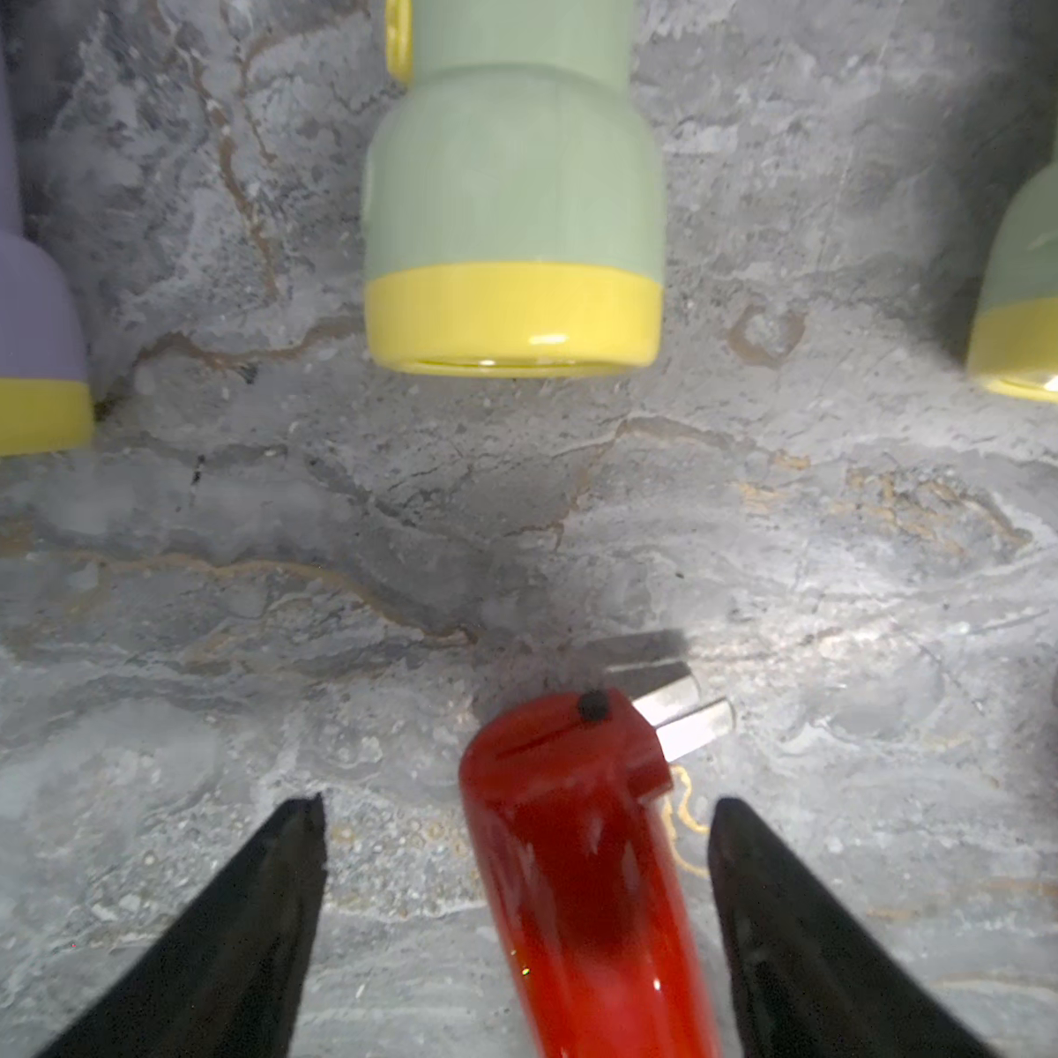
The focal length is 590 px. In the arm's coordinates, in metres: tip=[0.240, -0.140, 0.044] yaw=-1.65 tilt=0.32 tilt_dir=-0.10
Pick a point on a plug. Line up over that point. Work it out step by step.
Plug: at (674, 710)
Spot straight below the gripper: (515, 813)
Gap right in the image ≈ 0.035 m
Gap up in the image ≈ 0.002 m
Image right, in the arm's axes = (cos(yaw), sin(yaw)) = (cos(-1.65), sin(-1.65)) = (-0.079, -0.997)
Image up, in the arm's axes = (-sin(yaw), cos(yaw)) = (0.997, -0.079)
Move = gap right × image right + gap up × image up = 0.035 × (-0.079, -0.997) + 0.002 × (0.997, -0.079) = (-0.001, -0.035) m
Target = tip + move = (0.240, -0.140) + (-0.001, -0.035) = (0.239, -0.175) m
Length of the move = √((-0.001)² + (-0.035)²) = 0.035 m
Lined up already (within 0.02 m)? 0.035 ≥ 0.02, so no
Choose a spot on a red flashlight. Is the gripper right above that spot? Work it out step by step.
Red flashlight: at (584, 872)
Spot straight below the gripper: (515, 813)
Gap right in the image ≈ 0.012 m
Gap up in the image ≈ -0.007 m
Image right, in the arm's axes = (cos(yaw), sin(yaw)) = (cos(-1.65), sin(-1.65)) = (-0.079, -0.997)
Image up, in the arm's axes = (-sin(yaw), cos(yaw)) = (0.997, -0.079)
Move = gap right × image right + gap up × image up = 0.012 × (-0.079, -0.997) + (-0.007) × (0.997, -0.079) = (-0.008, -0.011) m
Target = tip + move = (0.240, -0.140) + (-0.008, -0.011) = (0.232, -0.151) m
Length of the move = √((-0.008)² + (-0.011)²) = 0.014 m
Lined up (within 0.02 m)? 0.014 < 0.02, so yes
